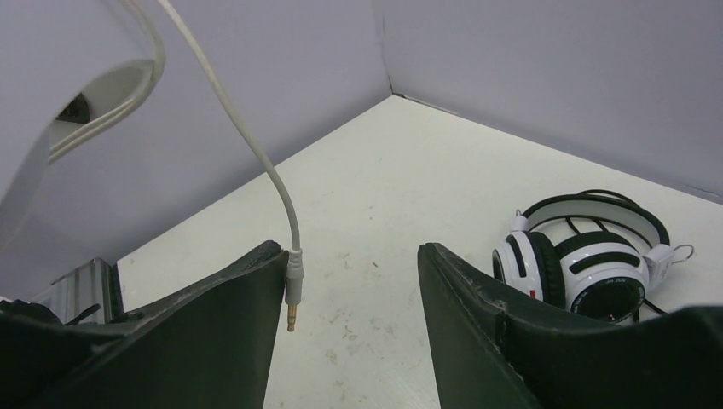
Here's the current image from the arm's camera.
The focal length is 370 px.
Would turning the camera right reduce the error in centring the ear cup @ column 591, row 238? -> yes
For the ear cup to come early in a sideways sweep across the picture, which side should the sweep start on, left or right? -> right
